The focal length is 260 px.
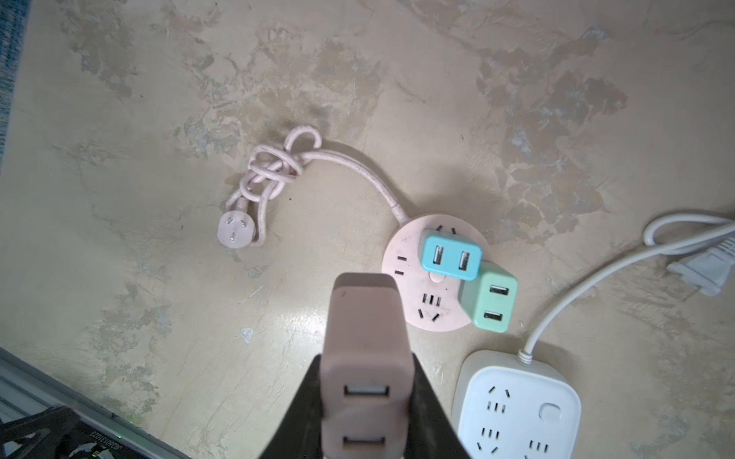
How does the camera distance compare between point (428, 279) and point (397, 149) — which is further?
point (397, 149)

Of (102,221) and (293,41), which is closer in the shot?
(293,41)

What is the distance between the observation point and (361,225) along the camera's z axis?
10.53 inches

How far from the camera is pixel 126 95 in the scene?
293mm

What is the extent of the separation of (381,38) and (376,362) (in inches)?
10.74

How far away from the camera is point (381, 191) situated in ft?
0.814

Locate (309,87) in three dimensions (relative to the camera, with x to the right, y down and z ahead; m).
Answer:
(-0.054, -0.133, 0.263)

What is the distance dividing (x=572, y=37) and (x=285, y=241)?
32.3 centimetres

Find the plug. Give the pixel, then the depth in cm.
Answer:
(364, 330), 7.7 cm

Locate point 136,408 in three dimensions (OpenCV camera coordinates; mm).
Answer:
(-287, 216, 327)

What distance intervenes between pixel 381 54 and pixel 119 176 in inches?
12.75

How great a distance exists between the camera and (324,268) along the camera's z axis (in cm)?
27.7

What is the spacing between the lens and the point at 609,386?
0.808 feet

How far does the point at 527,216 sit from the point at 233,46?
1.104 ft

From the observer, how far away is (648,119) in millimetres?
225

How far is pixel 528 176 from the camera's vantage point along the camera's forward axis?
241mm

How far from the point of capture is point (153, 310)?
12.27 inches

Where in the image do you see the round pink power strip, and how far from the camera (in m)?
(404, 256), 0.235 m

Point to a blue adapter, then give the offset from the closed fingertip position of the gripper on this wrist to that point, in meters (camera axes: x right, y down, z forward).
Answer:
[451, 256], offset (0.063, -0.030, 0.089)

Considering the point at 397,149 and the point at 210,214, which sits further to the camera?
the point at 210,214

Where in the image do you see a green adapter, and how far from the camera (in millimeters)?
(493, 297), 182 millimeters
